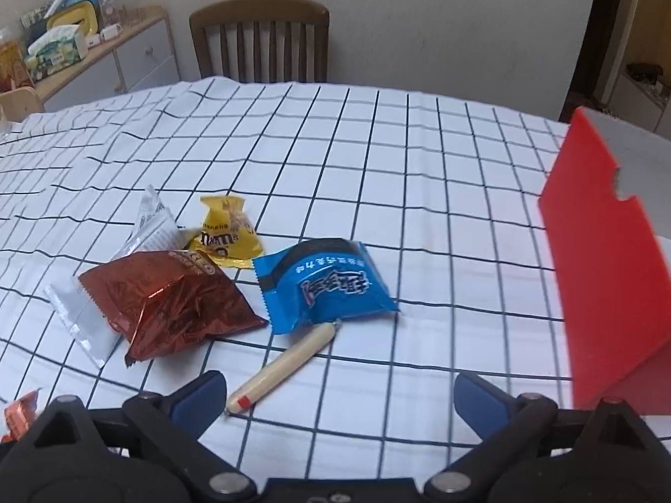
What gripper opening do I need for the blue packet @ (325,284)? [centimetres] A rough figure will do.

about 7 cm

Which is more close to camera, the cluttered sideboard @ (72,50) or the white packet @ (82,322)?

the white packet

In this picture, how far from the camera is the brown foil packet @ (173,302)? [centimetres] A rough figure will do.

about 19 cm

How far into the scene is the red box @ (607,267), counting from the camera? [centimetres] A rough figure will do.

about 19 cm

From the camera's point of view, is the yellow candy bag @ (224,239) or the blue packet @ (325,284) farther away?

the yellow candy bag

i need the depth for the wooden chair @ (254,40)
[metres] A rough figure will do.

about 0.91 m

